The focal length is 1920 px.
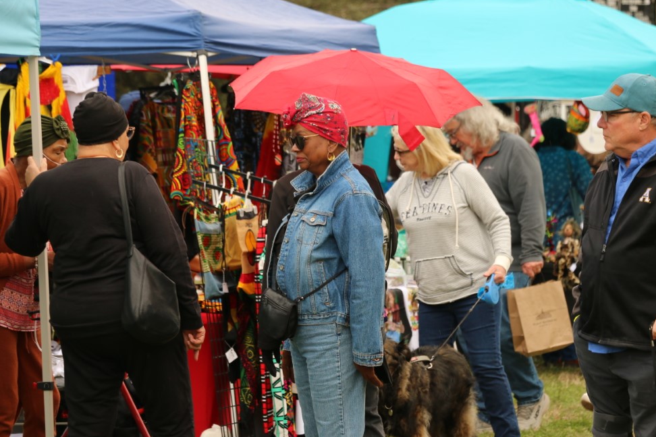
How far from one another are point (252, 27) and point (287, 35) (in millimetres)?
649

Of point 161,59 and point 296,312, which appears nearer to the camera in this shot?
point 296,312

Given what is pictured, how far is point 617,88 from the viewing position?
7268mm

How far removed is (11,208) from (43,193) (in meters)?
1.37

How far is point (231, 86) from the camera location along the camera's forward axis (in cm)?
1133

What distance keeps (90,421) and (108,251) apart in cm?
73

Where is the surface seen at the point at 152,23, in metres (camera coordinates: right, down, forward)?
(-1.08, -1.21, 11.83)

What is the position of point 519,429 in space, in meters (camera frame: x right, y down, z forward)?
(1.13, 1.25, 11.32)

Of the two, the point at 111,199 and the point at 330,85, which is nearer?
the point at 111,199

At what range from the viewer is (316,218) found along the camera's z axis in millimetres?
7254

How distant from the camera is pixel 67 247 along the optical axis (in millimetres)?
7315

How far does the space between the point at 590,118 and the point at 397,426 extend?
8777 millimetres

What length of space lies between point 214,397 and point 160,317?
4352 mm

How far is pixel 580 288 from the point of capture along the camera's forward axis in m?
7.76

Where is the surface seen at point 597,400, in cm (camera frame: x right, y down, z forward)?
(108, 73, 764)

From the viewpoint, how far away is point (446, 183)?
10302mm

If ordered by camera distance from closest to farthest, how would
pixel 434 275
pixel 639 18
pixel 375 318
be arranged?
1. pixel 375 318
2. pixel 434 275
3. pixel 639 18

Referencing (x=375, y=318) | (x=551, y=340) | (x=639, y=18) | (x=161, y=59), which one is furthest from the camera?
(x=639, y=18)

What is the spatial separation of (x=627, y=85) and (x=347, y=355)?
1.46 m

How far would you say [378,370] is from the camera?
24.4 feet

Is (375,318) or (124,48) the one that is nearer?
(375,318)

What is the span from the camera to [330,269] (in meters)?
7.25

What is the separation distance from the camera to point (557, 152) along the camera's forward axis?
16021 mm
